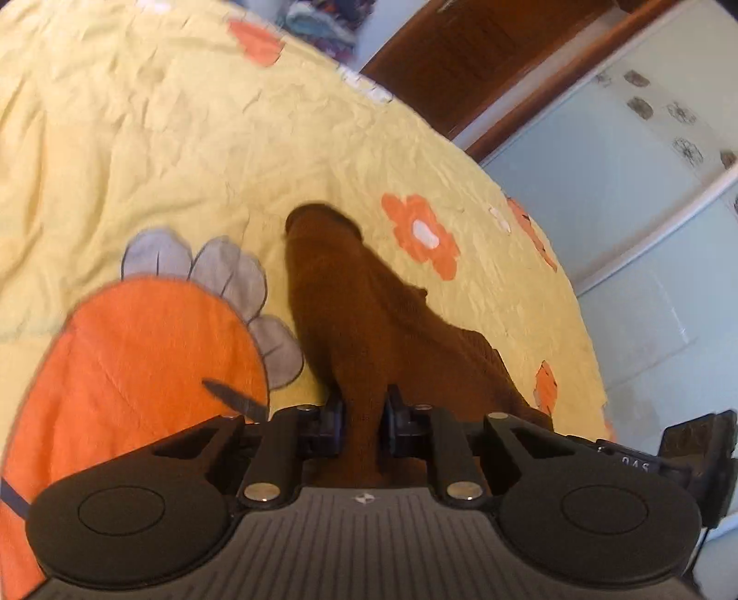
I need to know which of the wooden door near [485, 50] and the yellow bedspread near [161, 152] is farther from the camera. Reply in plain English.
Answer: Depth comparison of the wooden door near [485, 50] and the yellow bedspread near [161, 152]: the farther is the wooden door.
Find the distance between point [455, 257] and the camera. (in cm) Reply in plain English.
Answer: The distance between the lens and point [455, 257] is 32.0 centimetres.
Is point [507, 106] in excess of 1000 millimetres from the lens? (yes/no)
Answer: Yes
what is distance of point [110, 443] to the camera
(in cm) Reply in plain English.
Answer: In camera coordinates, point [110, 443] has a depth of 8.4 centimetres.
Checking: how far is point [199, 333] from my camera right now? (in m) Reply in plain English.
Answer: The camera sees point [199, 333] at a depth of 0.126 metres.
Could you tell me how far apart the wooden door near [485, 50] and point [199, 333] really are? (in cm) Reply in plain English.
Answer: Measured in 3D, the distance from the wooden door near [485, 50] to point [199, 333] is 257.9 centimetres.
